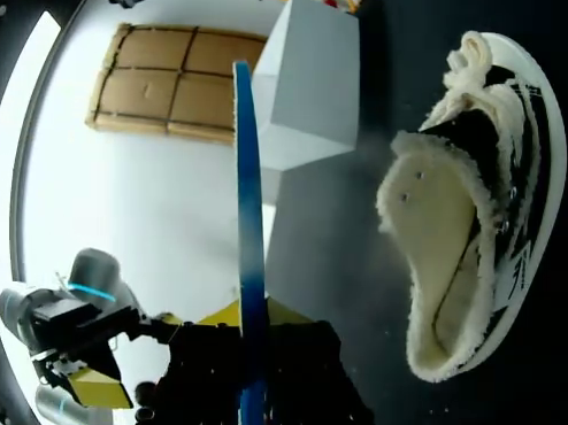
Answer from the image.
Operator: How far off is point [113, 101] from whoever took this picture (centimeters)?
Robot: Point [113, 101] sits about 114.7 centimeters away.
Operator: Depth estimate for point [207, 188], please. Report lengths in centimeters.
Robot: Point [207, 188] sits about 145.8 centimeters away.
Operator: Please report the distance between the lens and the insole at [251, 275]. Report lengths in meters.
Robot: The depth is 0.087 meters.
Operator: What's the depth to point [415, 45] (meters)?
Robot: Looks like 0.227 meters.
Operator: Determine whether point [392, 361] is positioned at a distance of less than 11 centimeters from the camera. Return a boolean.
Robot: false
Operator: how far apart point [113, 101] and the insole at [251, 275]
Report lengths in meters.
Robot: Approximately 1.669 meters.
